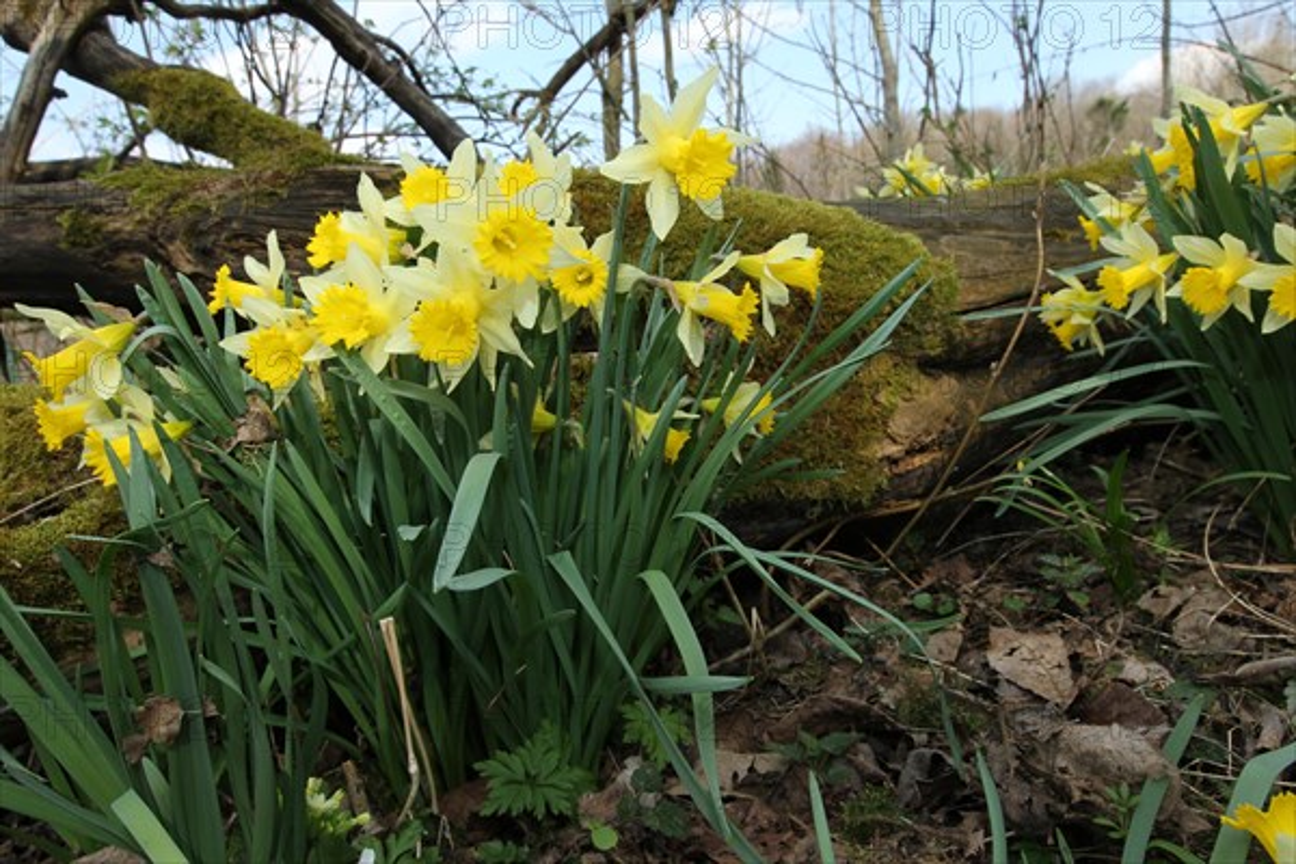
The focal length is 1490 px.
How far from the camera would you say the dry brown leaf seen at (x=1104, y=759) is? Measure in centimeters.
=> 56.5 cm
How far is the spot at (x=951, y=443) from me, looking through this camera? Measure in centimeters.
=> 77.5 cm
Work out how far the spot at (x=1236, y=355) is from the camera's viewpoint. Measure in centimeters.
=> 73.5 cm
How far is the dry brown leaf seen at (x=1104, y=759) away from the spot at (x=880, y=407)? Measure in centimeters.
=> 24.2 cm
